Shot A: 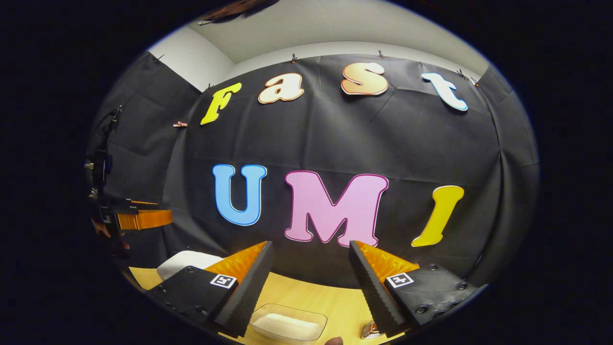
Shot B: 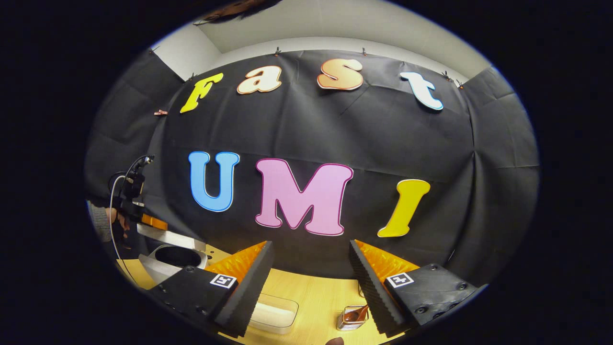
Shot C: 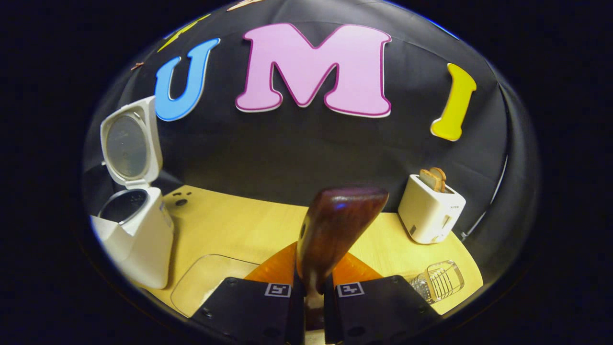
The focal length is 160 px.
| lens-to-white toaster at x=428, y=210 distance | 0.279 metres |
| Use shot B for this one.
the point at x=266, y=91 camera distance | 0.553 metres |
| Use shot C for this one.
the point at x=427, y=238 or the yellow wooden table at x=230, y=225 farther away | the yellow wooden table at x=230, y=225 |
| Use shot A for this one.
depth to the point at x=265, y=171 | 0.569 metres |
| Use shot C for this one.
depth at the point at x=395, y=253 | 0.292 metres |
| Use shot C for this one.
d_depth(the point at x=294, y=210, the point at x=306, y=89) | 0.212 metres |
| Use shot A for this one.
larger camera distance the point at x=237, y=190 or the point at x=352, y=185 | the point at x=237, y=190 |
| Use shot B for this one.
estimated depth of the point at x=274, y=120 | 0.551 metres |
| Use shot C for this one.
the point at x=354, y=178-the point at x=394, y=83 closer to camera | the point at x=394, y=83 |
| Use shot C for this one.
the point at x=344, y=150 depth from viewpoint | 0.372 metres |
